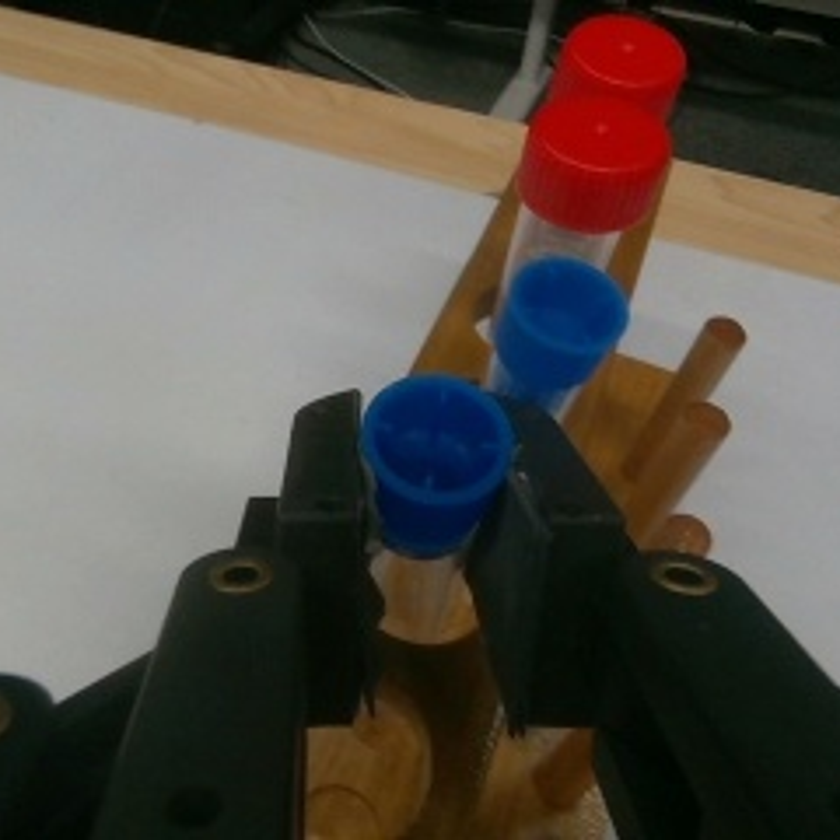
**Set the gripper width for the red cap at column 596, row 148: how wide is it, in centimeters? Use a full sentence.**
In reality, the red cap at column 596, row 148 is 2.0 cm wide.

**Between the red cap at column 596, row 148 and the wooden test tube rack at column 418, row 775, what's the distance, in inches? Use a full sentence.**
The distance from the red cap at column 596, row 148 to the wooden test tube rack at column 418, row 775 is 5.1 in.

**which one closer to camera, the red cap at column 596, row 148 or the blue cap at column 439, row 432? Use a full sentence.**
Depth-wise, of the red cap at column 596, row 148 and the blue cap at column 439, row 432, the nearer is the blue cap.

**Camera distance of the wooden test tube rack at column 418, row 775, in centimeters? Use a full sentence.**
Seen from the camera, the wooden test tube rack at column 418, row 775 lies at a depth of 16.4 cm.

